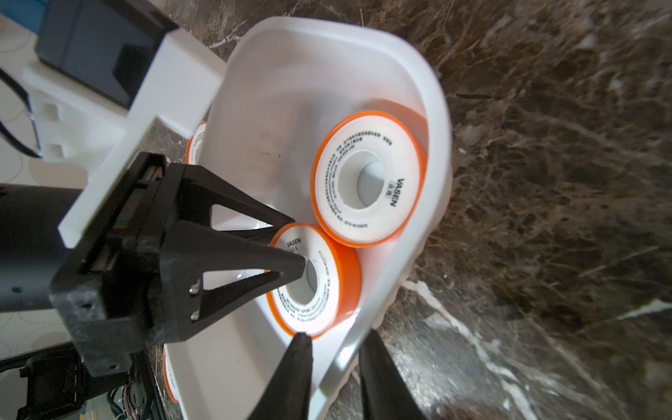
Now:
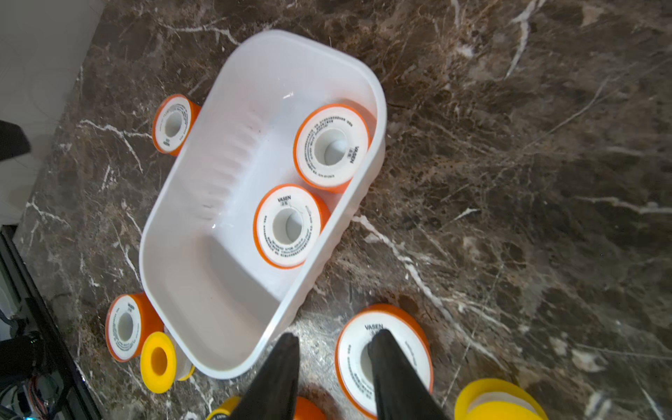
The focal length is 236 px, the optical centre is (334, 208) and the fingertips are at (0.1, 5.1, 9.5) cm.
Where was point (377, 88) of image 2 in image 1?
[426, 79]
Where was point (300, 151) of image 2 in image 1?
[319, 187]
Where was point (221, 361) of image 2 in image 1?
out of view
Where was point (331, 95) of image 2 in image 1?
[360, 96]
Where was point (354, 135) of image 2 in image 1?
[396, 159]
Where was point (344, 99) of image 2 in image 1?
[380, 99]
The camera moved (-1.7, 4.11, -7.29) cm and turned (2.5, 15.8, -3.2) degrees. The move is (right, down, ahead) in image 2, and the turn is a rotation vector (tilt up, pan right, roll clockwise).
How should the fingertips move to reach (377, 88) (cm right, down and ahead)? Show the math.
Same point in image 1: (426, 79)
Lens distortion: small, but non-square pixels can throw off triangulation
Depth ≈ 15.3 cm
Right of the camera ≈ 2.8 cm
Down from the camera ≈ -7.3 cm
From the fingertips = (right, down, depth) - fingertips = (2.8, -7.3, 15.3) - (0.1, 5.1, 9.5) = (2.7, -12.4, 5.8) cm
Is that point where the fingertips would close? no
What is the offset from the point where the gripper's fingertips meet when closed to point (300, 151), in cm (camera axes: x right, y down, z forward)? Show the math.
Same point in image 1: (319, 187)
Lens distortion: small
With the camera's turn undone = (319, 187) rotated by (-2.5, -15.8, 3.2) degrees = (252, 194)
Parallax in x = 252 - 300 = -48 px
Pixels from centre = 252 - 334 = -82 px
Depth = (focal length · move right - pixels from centre · move ahead) / parallax = (236 · (-1.7) - (-82) · (-7.29)) / (-48) = (-401.2 - 597.78) / (-48) = -998.98 / (-48) = 20.8 cm
Right of the camera ≈ -3.1 cm
Down from the camera ≈ -4.7 cm
From the fingertips = (right, down, depth) - fingertips = (-3.1, -4.7, 20.8) - (0.1, 5.1, 9.5) = (-3.2, -9.8, 11.3) cm
Is that point where the fingertips would close? no
